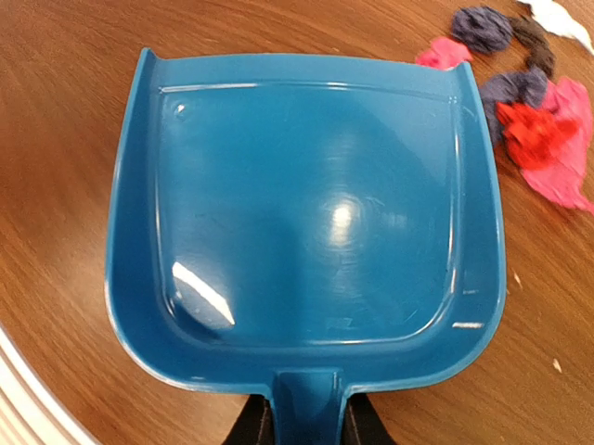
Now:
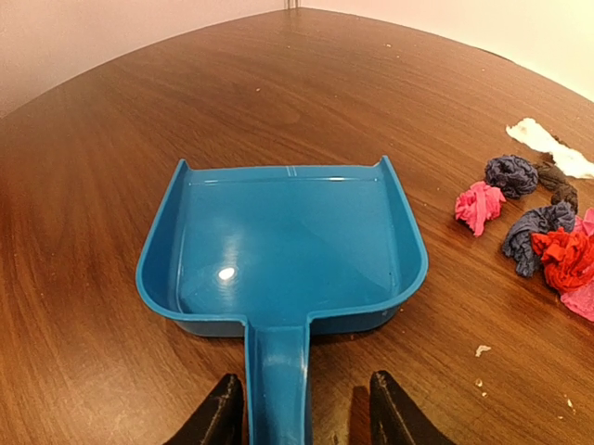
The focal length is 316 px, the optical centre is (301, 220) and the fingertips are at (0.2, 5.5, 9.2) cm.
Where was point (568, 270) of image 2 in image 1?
[531, 153]
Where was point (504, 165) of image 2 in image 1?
[473, 19]
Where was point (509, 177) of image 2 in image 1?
[478, 35]
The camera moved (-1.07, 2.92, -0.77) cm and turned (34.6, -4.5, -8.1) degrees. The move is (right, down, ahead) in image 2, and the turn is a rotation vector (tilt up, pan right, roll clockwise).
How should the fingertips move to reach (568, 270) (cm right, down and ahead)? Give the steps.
Match in image 1: (531, 153)
Lens distortion: too large to triangulate
Estimated depth: about 10.9 cm
Right of the camera: about 12.5 cm
Down from the camera: about 2.3 cm
From the fingertips = (right, down, depth) - fingertips = (12.5, 2.3, 10.9) - (0.2, 5.5, 9.2) = (12.3, -3.2, 1.7) cm
Between the fingers? no
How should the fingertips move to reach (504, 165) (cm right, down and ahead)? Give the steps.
Match in image 1: (473, 19)
Lens distortion: too large to triangulate
Estimated depth: about 16.5 cm
Right of the camera: about 12.5 cm
Down from the camera: about -3.4 cm
From the fingertips = (right, down, depth) - fingertips = (12.5, -3.4, 16.5) - (0.2, 5.5, 9.2) = (12.3, -8.9, 7.3) cm
Between the fingers? no
